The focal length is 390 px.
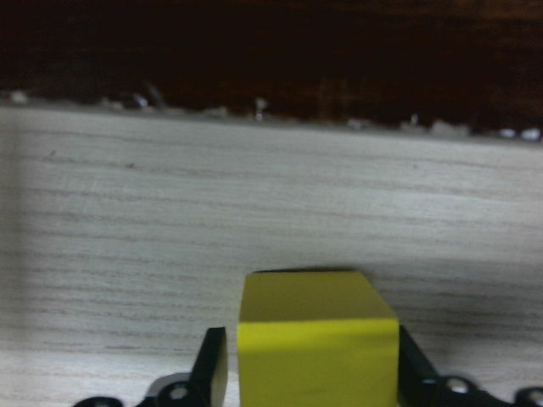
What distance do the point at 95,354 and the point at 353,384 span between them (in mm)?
100

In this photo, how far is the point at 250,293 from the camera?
0.124 m

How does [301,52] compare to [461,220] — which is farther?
[461,220]

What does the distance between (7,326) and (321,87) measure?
142mm

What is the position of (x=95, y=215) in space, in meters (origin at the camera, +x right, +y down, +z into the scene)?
(-0.061, 0.004, 0.132)

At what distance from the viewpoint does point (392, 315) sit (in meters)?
0.111

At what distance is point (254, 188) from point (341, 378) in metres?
0.064

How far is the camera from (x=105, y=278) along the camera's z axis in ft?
0.461

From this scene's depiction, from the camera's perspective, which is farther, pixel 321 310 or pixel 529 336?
pixel 529 336

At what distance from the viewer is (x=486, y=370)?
161 mm

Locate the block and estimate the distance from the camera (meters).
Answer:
[319,335], 0.108 meters

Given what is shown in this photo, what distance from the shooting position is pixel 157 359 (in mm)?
153

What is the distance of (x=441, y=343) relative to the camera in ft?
0.508

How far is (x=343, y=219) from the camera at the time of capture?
0.448 feet

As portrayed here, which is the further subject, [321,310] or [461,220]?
[461,220]

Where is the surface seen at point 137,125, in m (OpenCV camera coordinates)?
(-0.043, -0.024, 0.123)

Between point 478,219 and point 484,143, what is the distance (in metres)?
0.027

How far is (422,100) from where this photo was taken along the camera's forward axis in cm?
12.4
